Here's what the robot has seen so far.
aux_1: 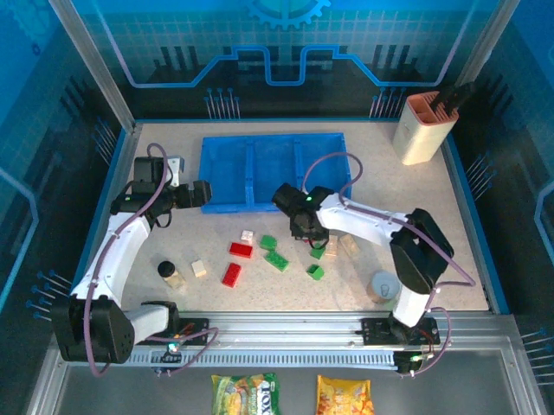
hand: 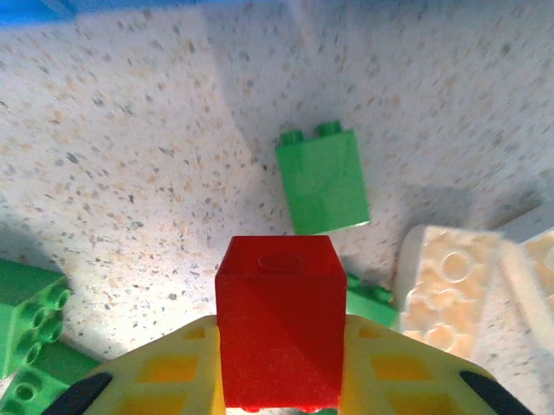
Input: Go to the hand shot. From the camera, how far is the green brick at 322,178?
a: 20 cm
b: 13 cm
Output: b
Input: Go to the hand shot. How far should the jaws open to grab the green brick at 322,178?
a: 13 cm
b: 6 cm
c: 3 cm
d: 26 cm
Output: c
